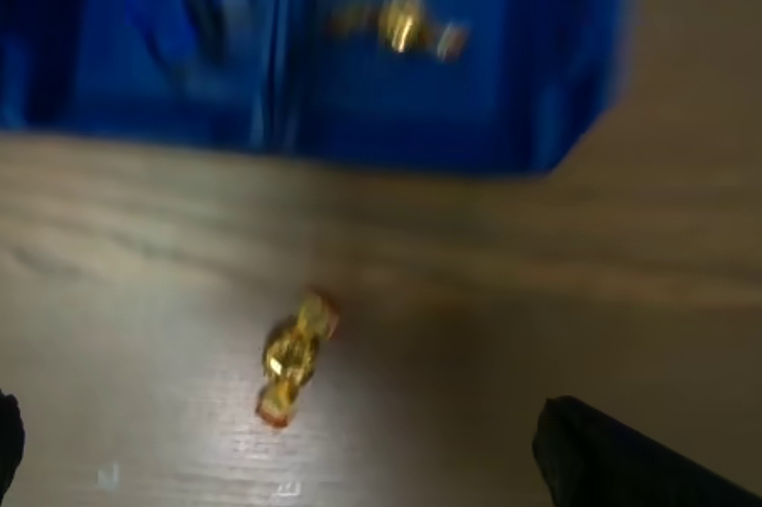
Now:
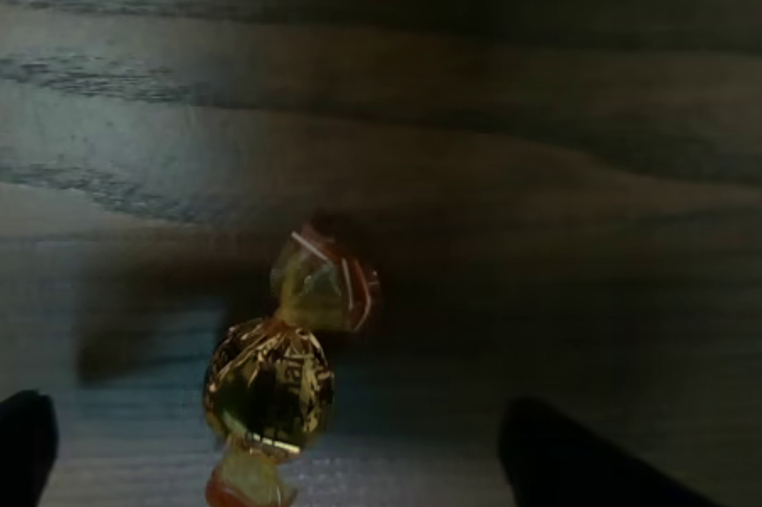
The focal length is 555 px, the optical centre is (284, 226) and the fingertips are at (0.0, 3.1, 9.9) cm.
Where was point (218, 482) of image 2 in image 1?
[262, 406]
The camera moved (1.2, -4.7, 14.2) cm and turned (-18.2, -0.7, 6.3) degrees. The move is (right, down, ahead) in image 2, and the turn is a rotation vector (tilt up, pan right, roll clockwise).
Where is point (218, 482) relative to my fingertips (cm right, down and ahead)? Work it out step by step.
Same point in image 1: (262, 406)
Lens distortion: small
Without the rotation = (262, 406) rotated by (18.2, 0.7, -6.3) degrees = (279, 225)
Parallax in y = 225 - 482 = -257 px
Pixels from centre = 225 - 226 = -1 px
Depth = (focal length * move down - pixels from centre * move ahead) / parallax = (555 * (-4.7) - (-1) * 14.2) / (-257) = (-2608.5 - (-14.2)) / (-257) = -2594.3 / (-257) = 10.1 cm
Right of the camera = (x - centre x) * depth / focal length = (218 - 284) * 10.1 / 555 = -1.2 cm
Down from the camera = (y - centre y) * depth / focal length = (482 - 226) * 10.1 / 555 = 4.7 cm
From the fingertips = (right, down, depth) - fingertips = (-1.2, 4.7, 10.1) - (0.0, 3.1, 9.9) = (-1.2, 1.6, 0.2) cm
Between the fingers? maybe
